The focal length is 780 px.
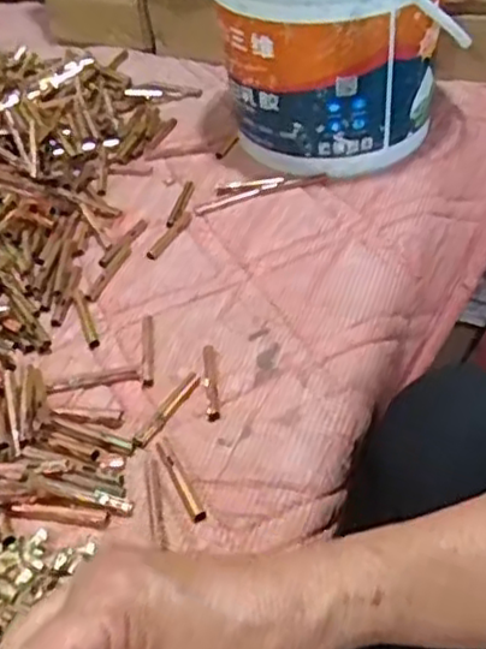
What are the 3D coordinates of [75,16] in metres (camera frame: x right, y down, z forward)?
(-0.186, -0.342, 0.845)

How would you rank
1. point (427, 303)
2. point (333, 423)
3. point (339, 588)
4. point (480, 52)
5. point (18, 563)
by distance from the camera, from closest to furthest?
point (339, 588), point (18, 563), point (333, 423), point (427, 303), point (480, 52)

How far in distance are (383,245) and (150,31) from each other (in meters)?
0.42

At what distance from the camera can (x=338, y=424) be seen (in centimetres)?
46.6

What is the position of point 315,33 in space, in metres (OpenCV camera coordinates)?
(0.054, -0.215, 0.555)

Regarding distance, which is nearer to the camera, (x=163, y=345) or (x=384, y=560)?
(x=384, y=560)

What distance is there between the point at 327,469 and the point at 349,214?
0.773ft

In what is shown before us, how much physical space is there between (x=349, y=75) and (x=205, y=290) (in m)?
0.20

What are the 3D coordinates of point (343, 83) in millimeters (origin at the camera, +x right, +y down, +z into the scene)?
(78, -187, 585)

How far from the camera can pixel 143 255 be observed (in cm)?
58.8

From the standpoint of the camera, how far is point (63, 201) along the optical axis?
25.34 inches

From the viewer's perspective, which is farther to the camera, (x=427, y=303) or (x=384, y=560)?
(x=427, y=303)

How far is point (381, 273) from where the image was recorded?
55.2cm

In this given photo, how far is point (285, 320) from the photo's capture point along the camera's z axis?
0.53 meters

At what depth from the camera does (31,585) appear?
0.40m

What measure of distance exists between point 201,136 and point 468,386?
377mm

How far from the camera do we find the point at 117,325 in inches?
21.43

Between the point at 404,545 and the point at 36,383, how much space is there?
0.26 m

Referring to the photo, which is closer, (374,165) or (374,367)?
(374,367)

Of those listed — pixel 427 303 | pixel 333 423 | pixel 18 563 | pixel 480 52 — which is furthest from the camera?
pixel 480 52

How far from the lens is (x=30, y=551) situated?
1.361 feet

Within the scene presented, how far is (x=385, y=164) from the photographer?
64.9 cm

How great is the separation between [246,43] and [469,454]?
1.157 feet
